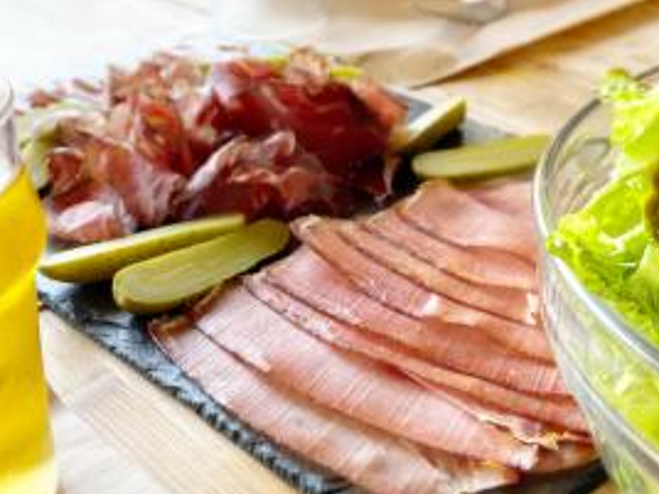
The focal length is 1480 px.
The camera sees the charcuterie platter at a depth of 54.5 centimeters.
Along the camera's viewing axis, the sliced cured ham near 335,436 is 48.0 centimeters out.
